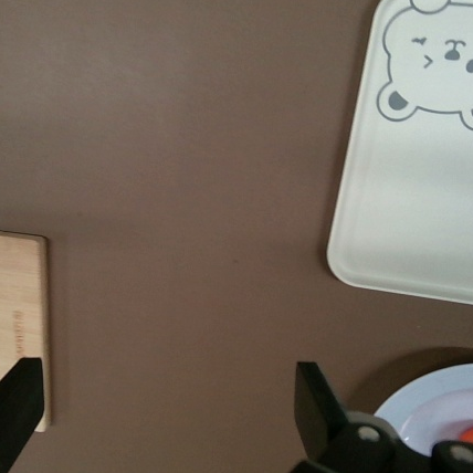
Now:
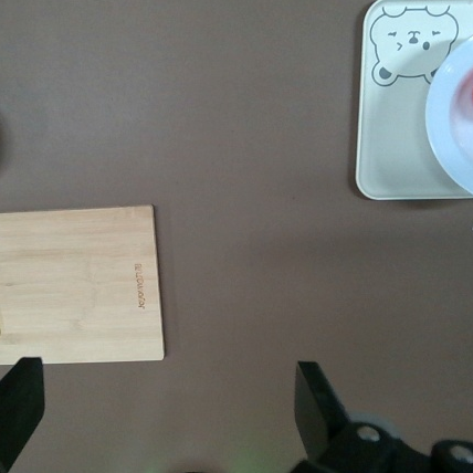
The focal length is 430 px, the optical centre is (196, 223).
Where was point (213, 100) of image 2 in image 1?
[137, 106]
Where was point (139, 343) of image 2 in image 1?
hidden
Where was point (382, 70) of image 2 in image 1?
[395, 95]
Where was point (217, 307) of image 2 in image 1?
[118, 382]
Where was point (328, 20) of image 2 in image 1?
[321, 7]
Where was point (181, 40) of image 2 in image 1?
[99, 12]
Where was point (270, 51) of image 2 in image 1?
[225, 44]
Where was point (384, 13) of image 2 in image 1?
[411, 6]
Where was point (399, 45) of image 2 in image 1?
[428, 60]
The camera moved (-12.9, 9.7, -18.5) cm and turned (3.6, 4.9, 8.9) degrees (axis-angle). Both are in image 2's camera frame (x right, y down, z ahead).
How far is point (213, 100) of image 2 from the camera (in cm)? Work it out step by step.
Match in image 1: (137, 106)
Lens distortion: small
Corrected for the turn = (137, 106) rotated by (-3.6, -4.9, -8.9) degrees = (85, 146)
Disparity in x = 85 - 213 = -128 px
Pixels from centre = 85 - 196 = -111 px
Depth = (focal length · move right - pixels from centre · move ahead) / disparity = (430 · (-12.9) - (-111) · (-18.5)) / (-128) = (-5547 - 2053.5) / (-128) = -7600.5 / (-128) = 59.4 cm
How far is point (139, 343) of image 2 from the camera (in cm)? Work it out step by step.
Match in image 1: hidden, so can't triangulate
Depth ≈ 65.2 cm
